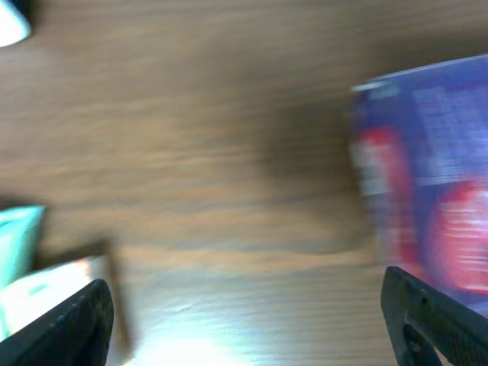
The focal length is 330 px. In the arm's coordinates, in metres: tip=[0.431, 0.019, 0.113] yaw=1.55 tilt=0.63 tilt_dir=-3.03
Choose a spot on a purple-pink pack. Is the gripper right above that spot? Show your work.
Purple-pink pack: pixel (459, 138)
Going straight down, the gripper lands at: (256, 271)
Gap right in the picture ≈ 0.101 m
Gap up in the picture ≈ 0.066 m
Picture right, in the arm's axes = (cos(yaw), sin(yaw)) = (cos(1.55), sin(1.55)) = (0.021, 1.000)
Picture up, in the arm's axes = (-sin(yaw), cos(yaw)) = (-1.000, 0.021)
Move = gap right × picture right + gap up × picture up = 0.101 × (0.021, 1.000) + 0.066 × (-1.000, 0.021) = (-0.064, 0.102) m
Goal = tip + move = (0.431, 0.019) + (-0.064, 0.102) = (0.367, 0.121) m
Length of the move = √((-0.064)² + 0.102²) = 0.120 m
Lined up (within 0.02 m)? 0.120 ≥ 0.02, so no
